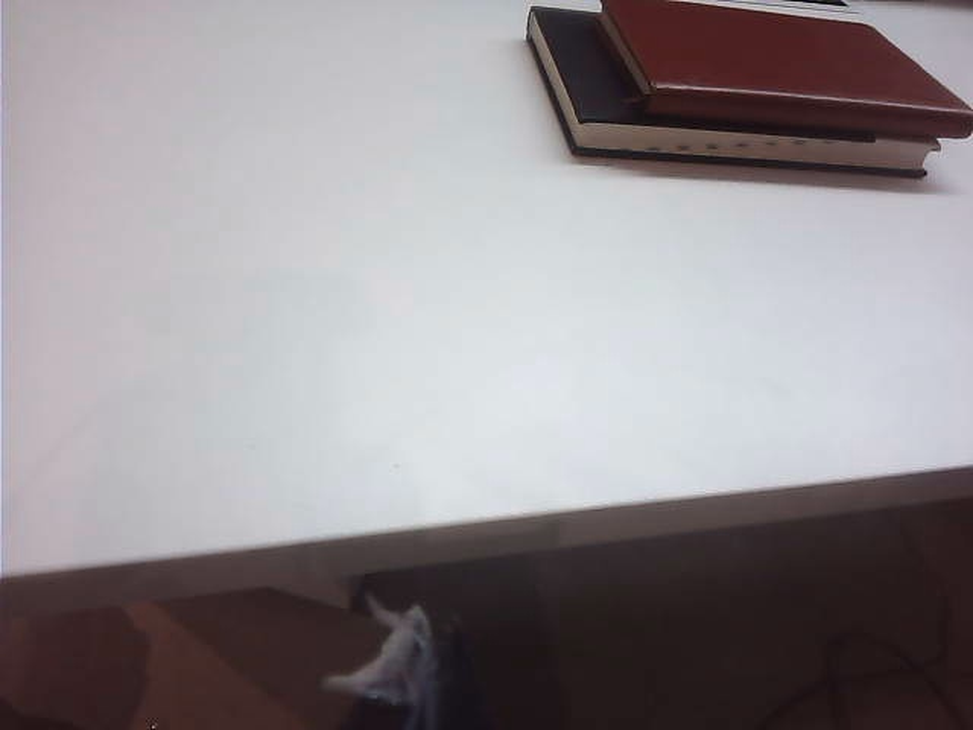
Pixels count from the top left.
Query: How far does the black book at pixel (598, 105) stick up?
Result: Approx. 2.4 cm
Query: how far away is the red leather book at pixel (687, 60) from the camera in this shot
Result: Approx. 42.6 cm
